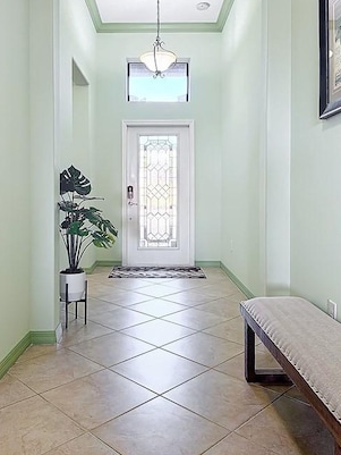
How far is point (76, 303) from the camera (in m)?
3.152
